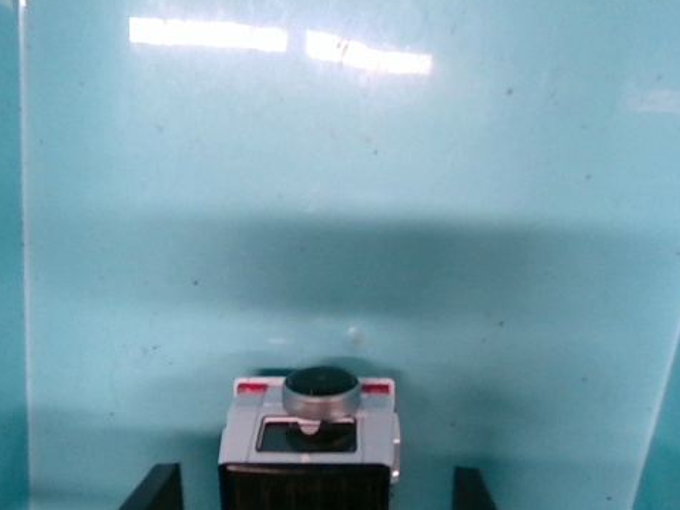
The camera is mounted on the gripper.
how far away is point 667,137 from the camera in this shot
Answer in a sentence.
From where the picture was taken, point 667,137 is about 172mm away.
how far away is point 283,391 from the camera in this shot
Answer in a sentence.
From where the picture was taken, point 283,391 is about 153mm away.
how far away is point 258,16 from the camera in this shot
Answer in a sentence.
From where the picture was taken, point 258,16 is about 168mm away.
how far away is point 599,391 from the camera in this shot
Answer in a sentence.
From where the picture was taken, point 599,391 is about 187mm away.
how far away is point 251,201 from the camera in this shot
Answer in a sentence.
From where the picture was taken, point 251,201 is about 177mm away.
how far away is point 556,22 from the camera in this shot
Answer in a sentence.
From where the picture was taken, point 556,22 is about 167mm away.
